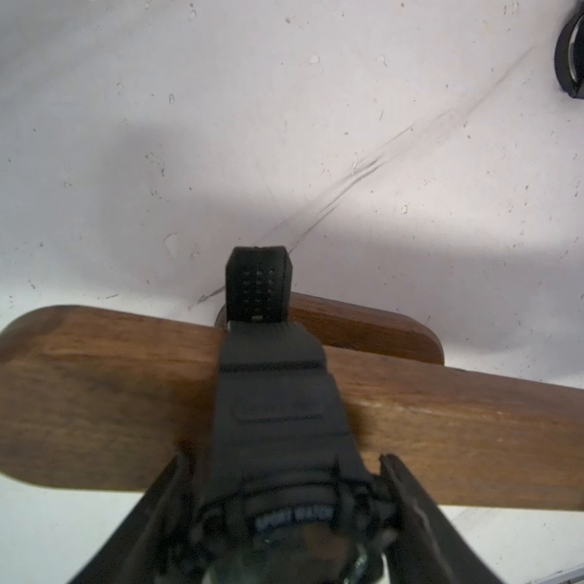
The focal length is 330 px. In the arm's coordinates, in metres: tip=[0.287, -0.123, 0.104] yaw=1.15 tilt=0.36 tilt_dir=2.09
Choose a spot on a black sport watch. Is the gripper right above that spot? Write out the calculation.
Black sport watch: pixel (274, 405)
Where the gripper would land: (254, 357)
Offset right in the picture ≈ -0.007 m, ignoring height (the point only appears right of the landing spot because of the viewpoint)
Offset up in the picture ≈ 0.030 m, ignoring height (the point only appears below the landing spot because of the viewpoint)
Picture right, in the arm's axes = (cos(yaw), sin(yaw)) = (cos(1.15), sin(1.15)) = (0.408, 0.913)
Picture up, in the arm's axes = (-sin(yaw), cos(yaw)) = (-0.913, 0.408)
Move = offset right × picture right + offset up × picture up = -0.007 × (0.408, 0.913) + 0.030 × (-0.913, 0.408) = (-0.030, 0.006) m
Goal = tip + move = (0.287, -0.123) + (-0.030, 0.006) = (0.257, -0.117) m
Length of the move = √((-0.030)² + 0.006²) = 0.031 m
Lined up (within 0.02 m)? 0.031 ≥ 0.02, so no
